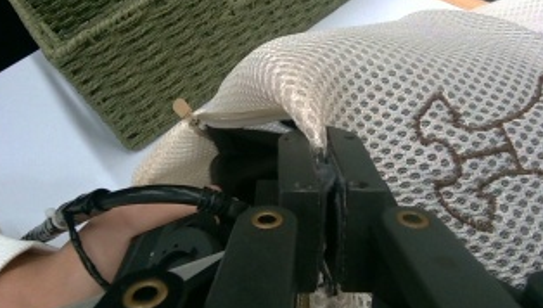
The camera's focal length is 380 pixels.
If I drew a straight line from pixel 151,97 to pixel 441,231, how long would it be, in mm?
306
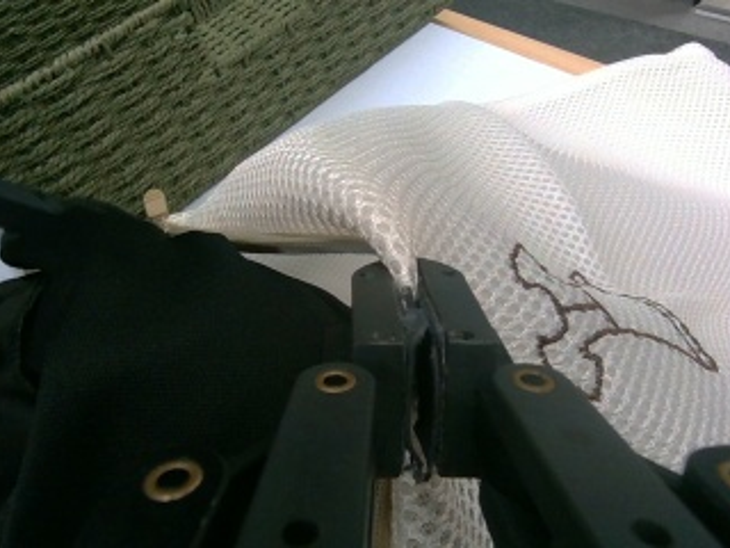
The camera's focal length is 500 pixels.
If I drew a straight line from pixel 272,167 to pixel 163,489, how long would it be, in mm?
122
